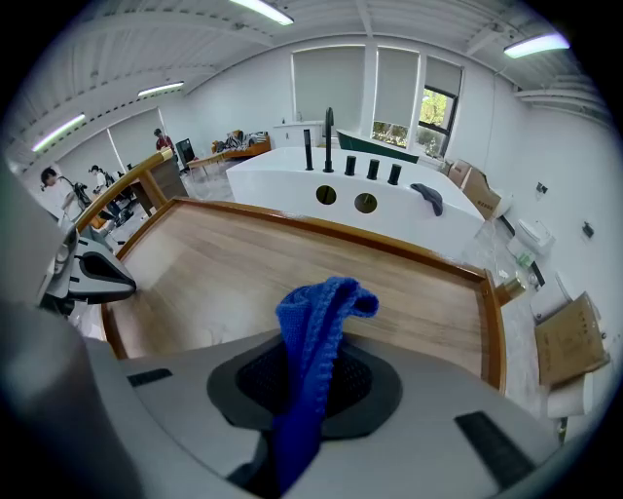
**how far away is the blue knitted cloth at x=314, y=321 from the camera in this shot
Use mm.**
Around 76 mm.

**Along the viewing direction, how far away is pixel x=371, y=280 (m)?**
I'd estimate 0.142 m.

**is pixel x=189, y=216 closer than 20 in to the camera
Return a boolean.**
true

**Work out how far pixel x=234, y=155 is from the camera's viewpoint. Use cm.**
It's roughly 320.3 cm from the lens.

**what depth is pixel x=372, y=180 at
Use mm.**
Approximately 587 mm.

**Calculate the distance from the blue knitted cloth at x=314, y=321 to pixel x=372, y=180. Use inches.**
Just about 27.5 in.

